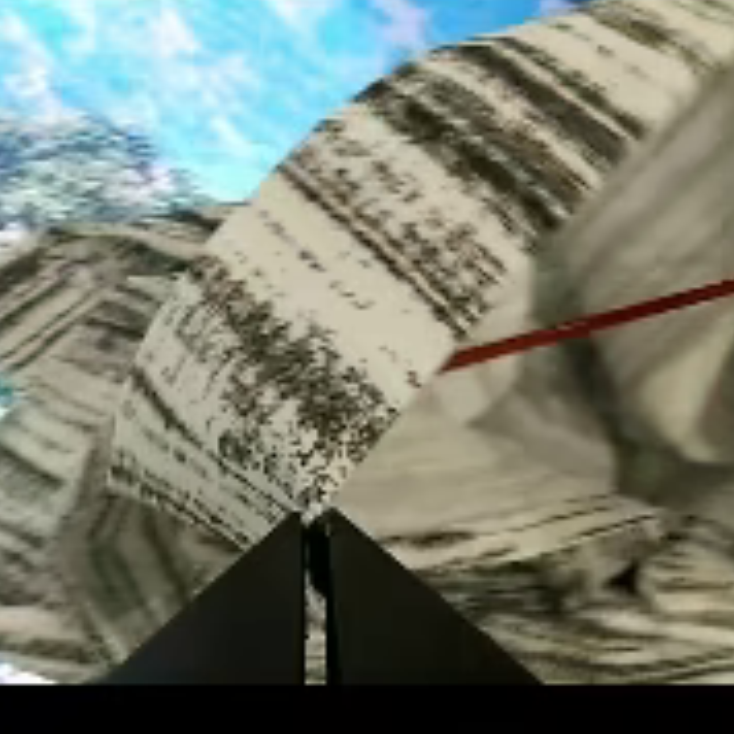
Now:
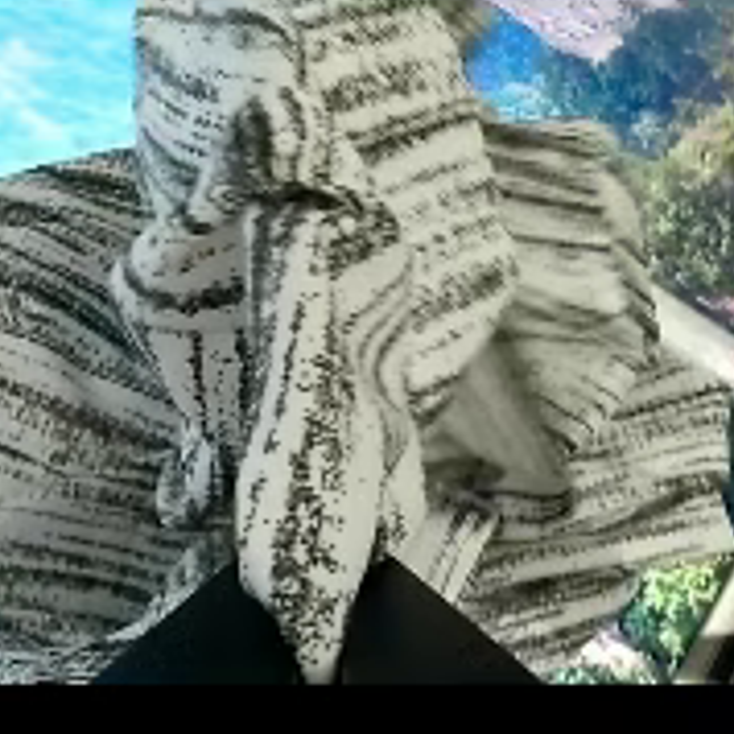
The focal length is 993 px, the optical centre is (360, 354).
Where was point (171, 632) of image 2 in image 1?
on the gripper
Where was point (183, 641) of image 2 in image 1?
on the gripper
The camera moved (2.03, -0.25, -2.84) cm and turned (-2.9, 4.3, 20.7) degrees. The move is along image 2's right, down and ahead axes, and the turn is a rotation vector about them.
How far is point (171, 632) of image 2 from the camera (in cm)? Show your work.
Match in image 1: it moves with the camera, so can't triangulate
Depth by eye ≈ 11.2 cm
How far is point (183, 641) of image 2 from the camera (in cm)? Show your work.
Match in image 1: it moves with the camera, so can't triangulate
Depth by eye ≈ 10.8 cm
